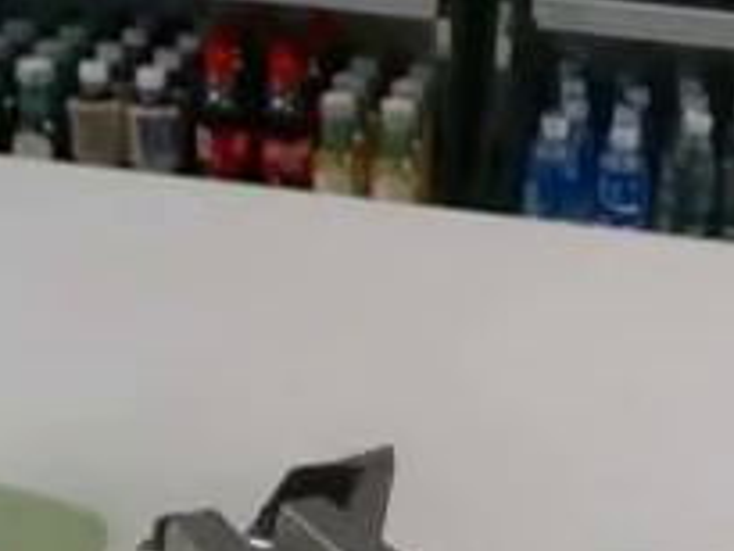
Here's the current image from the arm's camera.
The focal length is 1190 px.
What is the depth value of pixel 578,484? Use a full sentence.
Pixel 578,484 sits 44.0 cm from the camera.
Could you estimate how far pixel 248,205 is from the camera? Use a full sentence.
The picture puts pixel 248,205 at a depth of 63.7 cm.
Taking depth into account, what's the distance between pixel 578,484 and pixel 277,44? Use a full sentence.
The vector from pixel 578,484 to pixel 277,44 has a length of 108.6 cm.
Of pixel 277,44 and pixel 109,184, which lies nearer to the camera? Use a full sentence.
Pixel 277,44 and pixel 109,184 differ in depth, and the closer of them is pixel 109,184.
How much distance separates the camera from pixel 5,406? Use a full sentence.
Pixel 5,406 appears at a camera distance of 48.6 cm.
